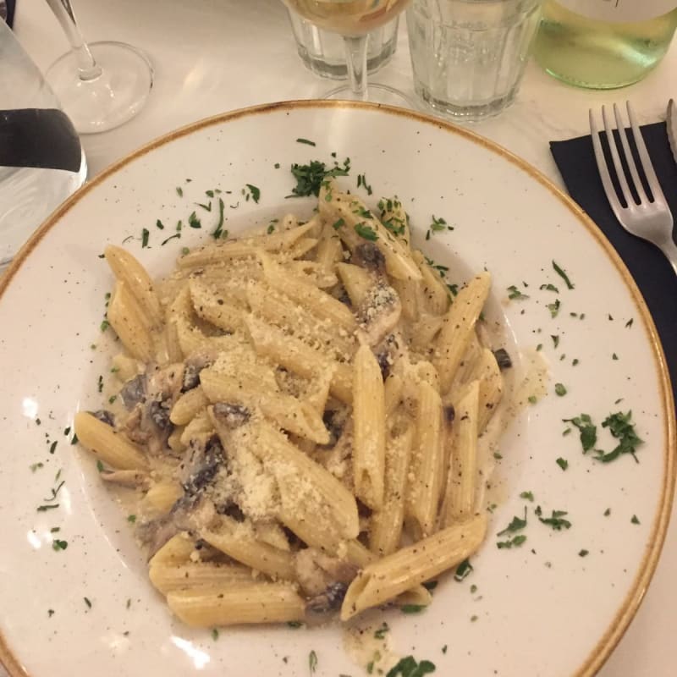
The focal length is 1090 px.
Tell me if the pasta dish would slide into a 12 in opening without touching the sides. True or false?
true
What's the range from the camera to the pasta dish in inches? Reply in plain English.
The pasta dish is at a depth of 18.2 in.
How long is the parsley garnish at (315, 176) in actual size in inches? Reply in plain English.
The length of the parsley garnish at (315, 176) is about 1.4 in.
